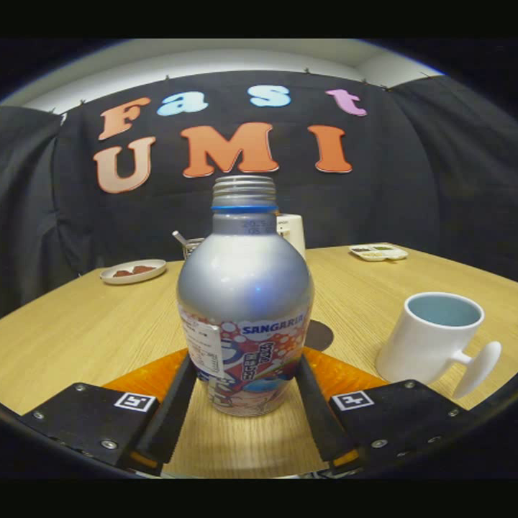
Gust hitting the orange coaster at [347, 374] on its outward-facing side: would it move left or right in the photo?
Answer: Left.
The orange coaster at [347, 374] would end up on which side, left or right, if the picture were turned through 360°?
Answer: Right.
